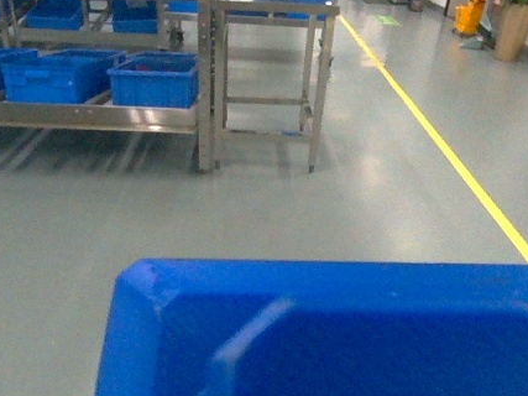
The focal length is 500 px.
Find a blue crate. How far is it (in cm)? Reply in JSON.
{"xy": [158, 79], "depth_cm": 209.0}
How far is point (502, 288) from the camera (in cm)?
7.0
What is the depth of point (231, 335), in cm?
7.6
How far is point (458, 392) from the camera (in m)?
0.06
